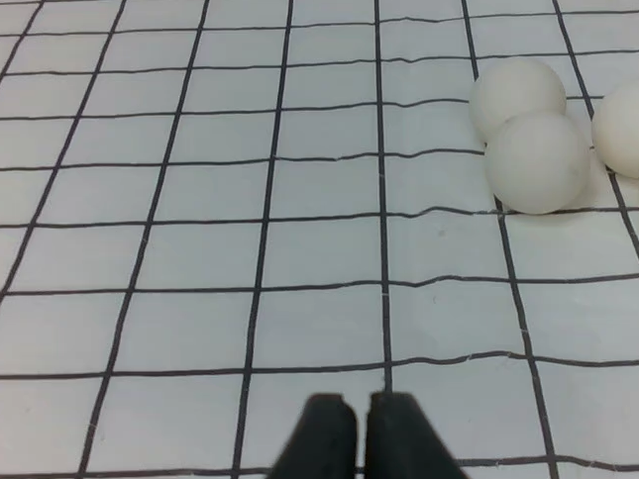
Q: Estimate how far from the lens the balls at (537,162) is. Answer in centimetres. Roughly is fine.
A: 34 centimetres
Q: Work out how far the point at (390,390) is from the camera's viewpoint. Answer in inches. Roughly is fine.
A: 12 inches
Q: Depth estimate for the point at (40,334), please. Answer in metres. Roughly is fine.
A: 0.32 metres
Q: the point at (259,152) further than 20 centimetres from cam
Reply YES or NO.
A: YES
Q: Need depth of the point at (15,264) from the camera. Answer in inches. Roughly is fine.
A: 14 inches
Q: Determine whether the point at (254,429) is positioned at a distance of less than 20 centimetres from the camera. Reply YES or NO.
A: NO
